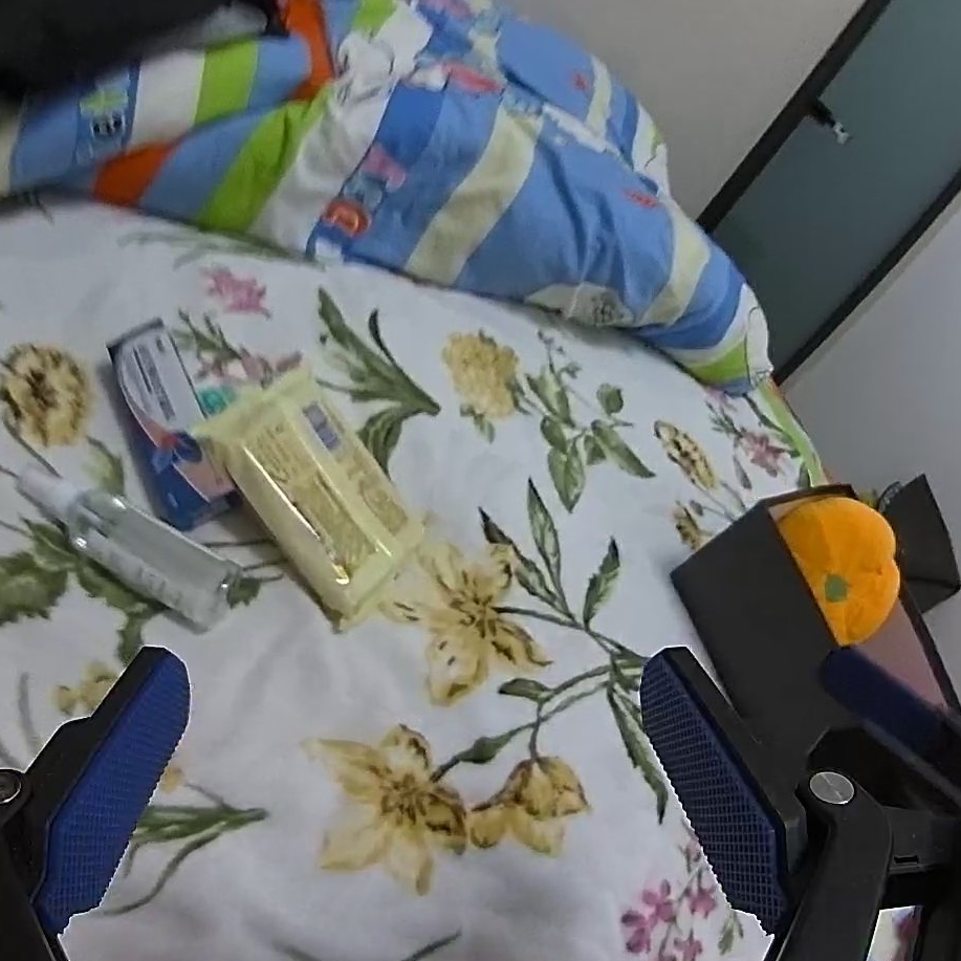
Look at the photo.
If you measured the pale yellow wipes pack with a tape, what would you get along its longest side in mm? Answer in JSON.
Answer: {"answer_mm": 147}
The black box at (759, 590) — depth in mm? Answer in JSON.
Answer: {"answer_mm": 443}
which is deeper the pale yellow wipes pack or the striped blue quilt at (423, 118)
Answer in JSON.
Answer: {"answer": "striped blue quilt"}
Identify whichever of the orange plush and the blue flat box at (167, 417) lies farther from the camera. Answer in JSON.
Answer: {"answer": "orange plush"}
